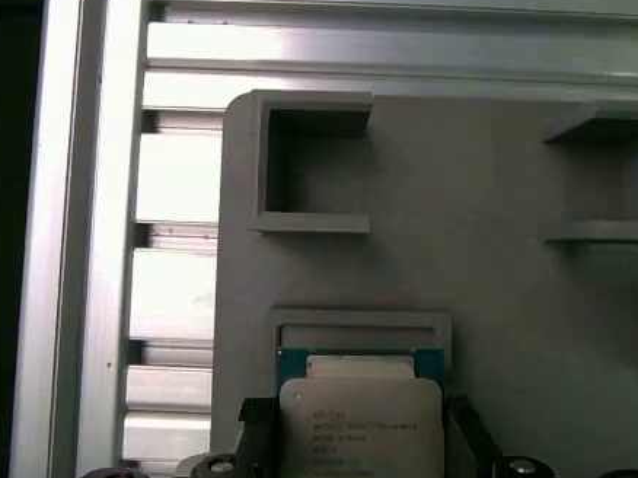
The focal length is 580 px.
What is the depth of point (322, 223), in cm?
15.5
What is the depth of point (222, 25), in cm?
20.7
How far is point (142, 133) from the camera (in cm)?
20.4
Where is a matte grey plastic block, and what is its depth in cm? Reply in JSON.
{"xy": [634, 159], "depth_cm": 18.6}
